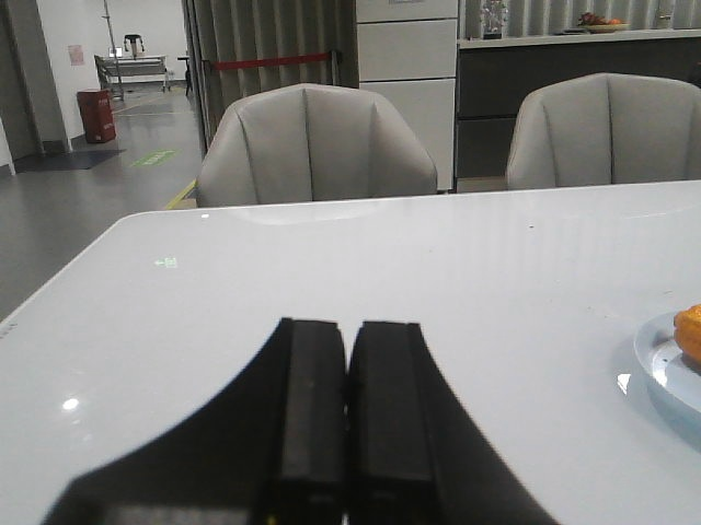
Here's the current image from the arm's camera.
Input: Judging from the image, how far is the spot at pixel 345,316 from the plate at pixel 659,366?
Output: roughly 27.4 cm
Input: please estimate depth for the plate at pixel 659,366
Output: roughly 43.4 cm
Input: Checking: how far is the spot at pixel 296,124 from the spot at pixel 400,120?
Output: roughly 22.5 cm
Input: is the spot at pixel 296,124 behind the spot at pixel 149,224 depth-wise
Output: yes
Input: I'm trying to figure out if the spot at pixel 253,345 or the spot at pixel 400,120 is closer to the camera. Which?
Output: the spot at pixel 253,345
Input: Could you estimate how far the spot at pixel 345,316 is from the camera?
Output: roughly 53.7 cm
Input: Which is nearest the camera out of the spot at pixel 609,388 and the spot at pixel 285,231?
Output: the spot at pixel 609,388
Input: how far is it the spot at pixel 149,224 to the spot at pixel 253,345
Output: roughly 43.7 cm
